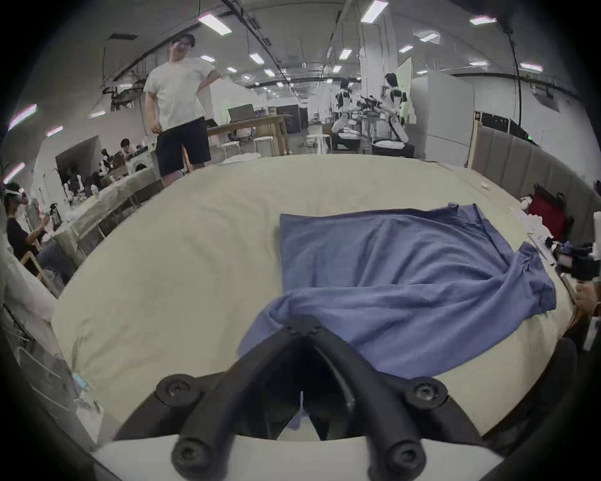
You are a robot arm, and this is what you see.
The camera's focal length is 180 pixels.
Between pixel [434, 263] and pixel [158, 218], the one that comes first in depth is pixel [434, 263].
The offset in depth of pixel [151, 276] relative to pixel [420, 330] is 0.126 m.
The distance from the camera to pixel [362, 228] is 0.325 m.
The distance from the camera to pixel [201, 269] is 0.285 m.
Pixel [384, 214] appears at a camera distance of 0.361 m.
